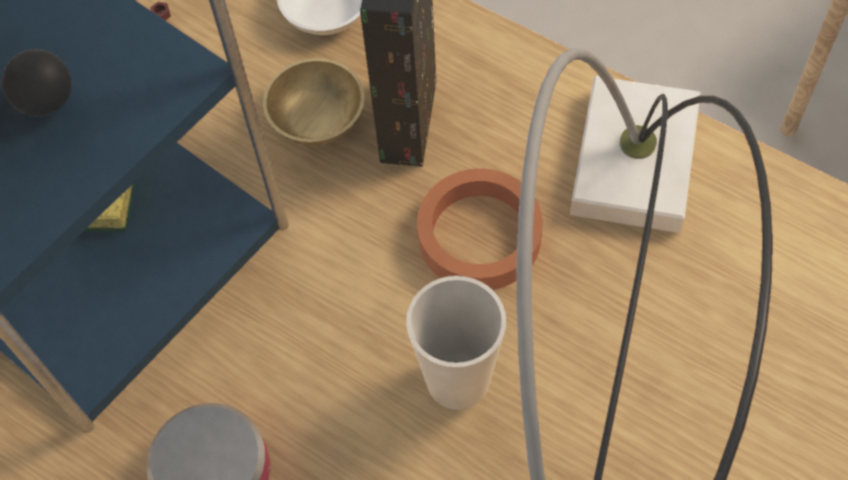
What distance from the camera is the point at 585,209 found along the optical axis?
94.8cm

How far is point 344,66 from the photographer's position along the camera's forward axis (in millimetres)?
1008

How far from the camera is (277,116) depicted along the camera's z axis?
1.005 m

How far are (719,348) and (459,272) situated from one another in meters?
0.207

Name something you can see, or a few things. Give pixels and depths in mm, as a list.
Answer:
- box (400, 75): 880 mm
- bowl (313, 101): 1022 mm

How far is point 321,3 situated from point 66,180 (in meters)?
0.396

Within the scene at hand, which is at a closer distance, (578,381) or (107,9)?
(107,9)

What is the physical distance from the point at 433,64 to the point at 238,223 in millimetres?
211

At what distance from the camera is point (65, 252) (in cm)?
94.8

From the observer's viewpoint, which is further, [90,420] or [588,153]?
[588,153]

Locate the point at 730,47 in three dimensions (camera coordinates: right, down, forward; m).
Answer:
(0.570, -0.358, 2.190)

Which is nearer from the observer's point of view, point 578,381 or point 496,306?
point 496,306

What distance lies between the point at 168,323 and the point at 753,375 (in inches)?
19.58

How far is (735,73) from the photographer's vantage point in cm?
216.2

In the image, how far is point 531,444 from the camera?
58.7cm

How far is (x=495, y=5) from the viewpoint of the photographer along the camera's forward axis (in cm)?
225.9

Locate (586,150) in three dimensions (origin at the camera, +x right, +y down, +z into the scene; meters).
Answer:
(0.132, -0.073, 0.961)

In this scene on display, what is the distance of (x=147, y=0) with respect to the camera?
108.9 centimetres
